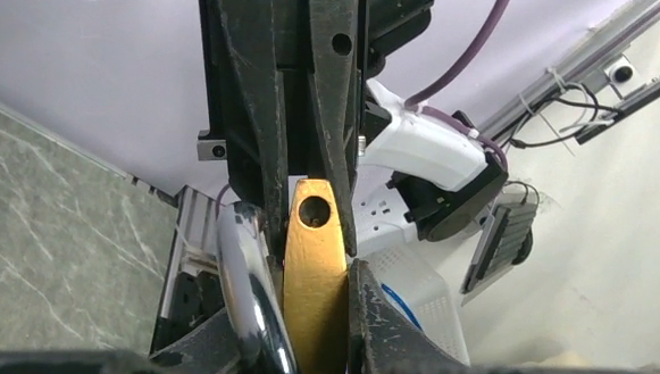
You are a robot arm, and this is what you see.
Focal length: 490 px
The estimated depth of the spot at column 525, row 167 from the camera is 113.7 centimeters.
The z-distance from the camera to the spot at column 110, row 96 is 72.2 centimeters.
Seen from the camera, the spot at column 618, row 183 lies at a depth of 122.2 centimeters.
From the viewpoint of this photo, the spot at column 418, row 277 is 110.8 centimeters away.
